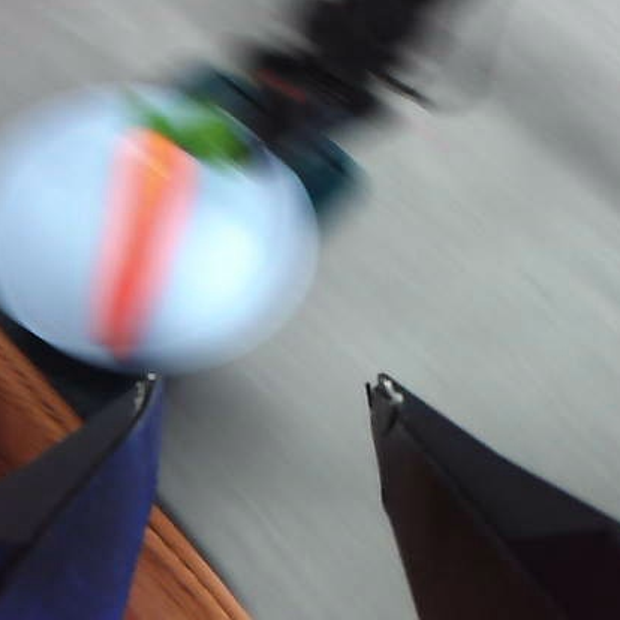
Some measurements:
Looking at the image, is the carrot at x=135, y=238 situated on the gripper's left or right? left
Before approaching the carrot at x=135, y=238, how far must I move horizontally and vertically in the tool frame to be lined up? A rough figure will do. left by 9 centimeters, down by 7 centimeters
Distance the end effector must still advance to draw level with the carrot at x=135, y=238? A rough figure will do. 32 centimeters
